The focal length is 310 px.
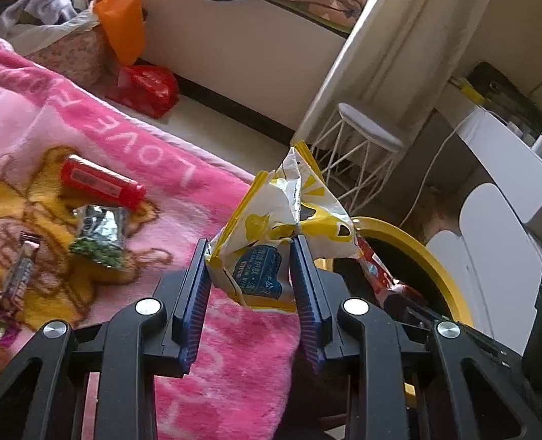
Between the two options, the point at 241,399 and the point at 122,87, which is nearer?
the point at 241,399

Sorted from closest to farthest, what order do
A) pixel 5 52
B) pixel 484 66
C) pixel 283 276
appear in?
1. pixel 283 276
2. pixel 5 52
3. pixel 484 66

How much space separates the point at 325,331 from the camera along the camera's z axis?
0.077m

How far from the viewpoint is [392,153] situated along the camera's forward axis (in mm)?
1122

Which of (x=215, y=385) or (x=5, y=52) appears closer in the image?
(x=215, y=385)

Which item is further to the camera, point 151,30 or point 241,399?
point 151,30

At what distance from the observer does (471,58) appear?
3.658 feet

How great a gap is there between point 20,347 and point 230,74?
5.058ft

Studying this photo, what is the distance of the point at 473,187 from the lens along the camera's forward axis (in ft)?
4.361

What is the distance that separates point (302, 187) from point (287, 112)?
148.2cm

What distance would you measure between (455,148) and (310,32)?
0.902 meters

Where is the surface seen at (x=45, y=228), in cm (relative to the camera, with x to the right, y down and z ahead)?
(-20.4, 1.5, 23.1)

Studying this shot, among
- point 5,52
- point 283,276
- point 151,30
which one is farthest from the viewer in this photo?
point 151,30

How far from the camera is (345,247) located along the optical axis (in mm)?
140

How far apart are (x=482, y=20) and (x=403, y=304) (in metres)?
1.512

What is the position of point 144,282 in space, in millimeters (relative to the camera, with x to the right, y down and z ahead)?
(-109, 58, 255)

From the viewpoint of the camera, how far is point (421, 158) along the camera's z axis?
1420mm

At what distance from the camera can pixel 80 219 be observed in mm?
254

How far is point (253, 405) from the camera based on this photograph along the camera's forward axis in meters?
0.228

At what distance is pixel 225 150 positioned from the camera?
4.542 ft

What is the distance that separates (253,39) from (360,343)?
1.532 m

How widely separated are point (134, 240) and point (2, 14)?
4.471 feet

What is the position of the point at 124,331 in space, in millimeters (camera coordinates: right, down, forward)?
(-35, 28, 67)
